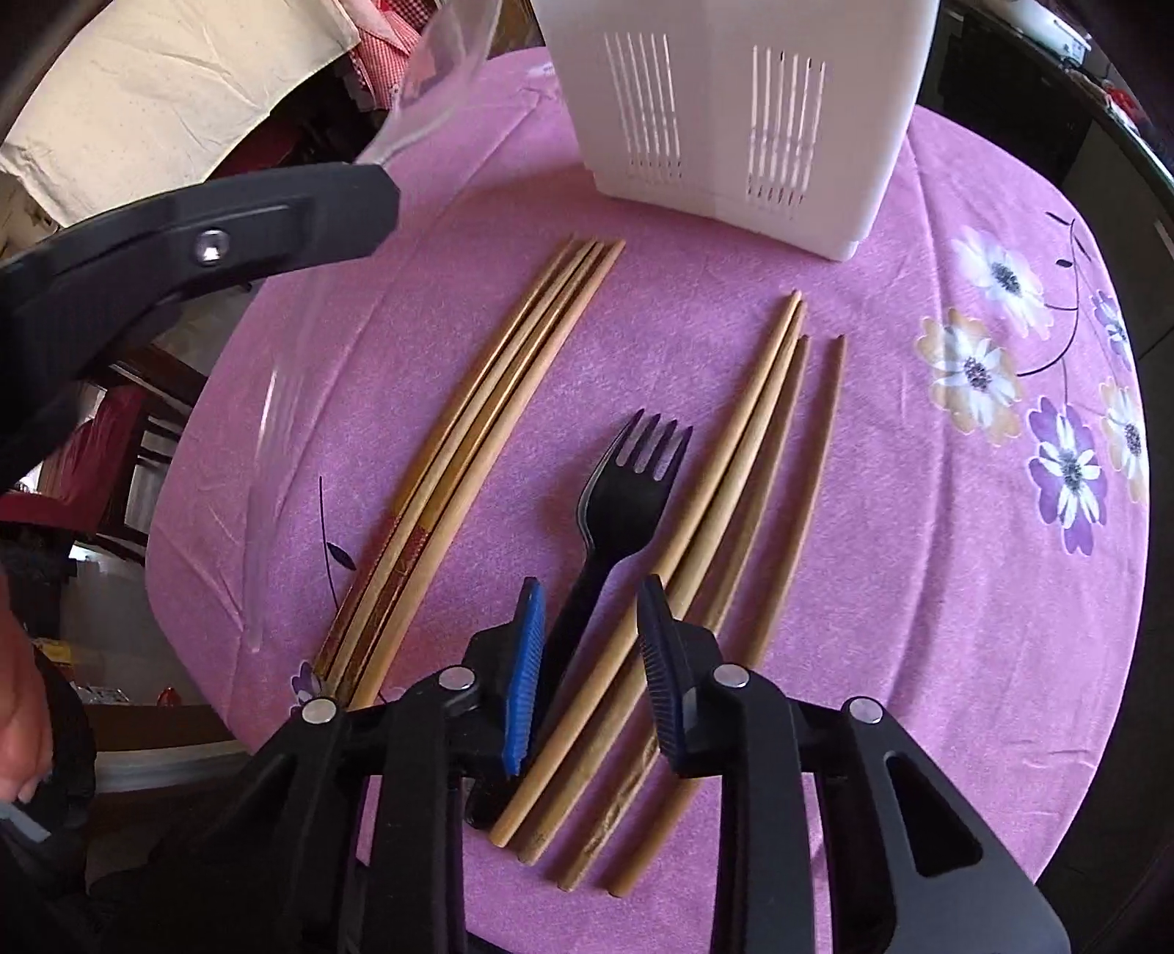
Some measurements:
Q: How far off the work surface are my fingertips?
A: Around 1.7 cm
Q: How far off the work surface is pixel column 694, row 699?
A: Around 6.6 cm
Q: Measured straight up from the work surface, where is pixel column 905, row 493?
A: Around 0.0 cm
